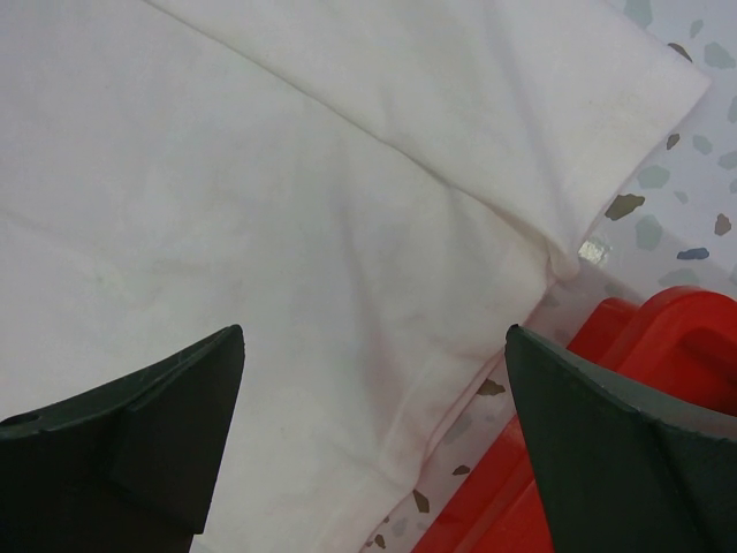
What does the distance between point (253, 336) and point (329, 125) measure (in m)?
0.12

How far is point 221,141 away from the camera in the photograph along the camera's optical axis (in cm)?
23.6

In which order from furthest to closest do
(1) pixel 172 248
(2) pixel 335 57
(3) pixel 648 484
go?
1. (1) pixel 172 248
2. (2) pixel 335 57
3. (3) pixel 648 484

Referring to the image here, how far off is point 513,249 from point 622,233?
0.188ft

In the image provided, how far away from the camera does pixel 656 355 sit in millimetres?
166

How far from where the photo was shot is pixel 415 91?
227 millimetres

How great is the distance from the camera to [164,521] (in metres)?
0.09

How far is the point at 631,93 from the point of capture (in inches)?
8.76

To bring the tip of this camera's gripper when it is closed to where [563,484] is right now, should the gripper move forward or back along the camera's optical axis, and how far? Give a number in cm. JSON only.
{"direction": "back", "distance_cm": 4.6}

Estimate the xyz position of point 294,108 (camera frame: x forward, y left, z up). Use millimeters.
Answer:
(231, 43, 89)

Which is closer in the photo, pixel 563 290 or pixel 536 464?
pixel 536 464

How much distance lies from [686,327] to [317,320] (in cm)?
17.0

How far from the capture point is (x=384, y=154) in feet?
0.77

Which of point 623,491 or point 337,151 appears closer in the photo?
point 623,491

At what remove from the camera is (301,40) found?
22.5 centimetres

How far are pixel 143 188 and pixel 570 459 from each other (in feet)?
0.78

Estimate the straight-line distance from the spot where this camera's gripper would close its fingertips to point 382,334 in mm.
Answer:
102

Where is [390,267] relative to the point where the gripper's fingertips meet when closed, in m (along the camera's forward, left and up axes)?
(0.094, -0.008, 0.026)

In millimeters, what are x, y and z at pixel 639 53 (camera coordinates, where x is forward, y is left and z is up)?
(219, -128, 112)

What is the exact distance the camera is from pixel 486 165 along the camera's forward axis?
23.2 centimetres

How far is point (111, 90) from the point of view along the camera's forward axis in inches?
9.19

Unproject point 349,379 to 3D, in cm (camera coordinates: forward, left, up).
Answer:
(25.6, 1.6, -5.4)

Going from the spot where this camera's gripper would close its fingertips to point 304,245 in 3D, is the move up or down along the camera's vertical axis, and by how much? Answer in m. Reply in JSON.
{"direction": "up", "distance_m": 0.038}

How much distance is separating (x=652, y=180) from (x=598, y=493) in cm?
19.6

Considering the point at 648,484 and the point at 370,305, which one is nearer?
the point at 648,484

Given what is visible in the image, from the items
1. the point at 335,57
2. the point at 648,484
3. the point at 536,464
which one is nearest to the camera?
the point at 648,484

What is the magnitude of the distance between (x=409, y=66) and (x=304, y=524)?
0.27 m
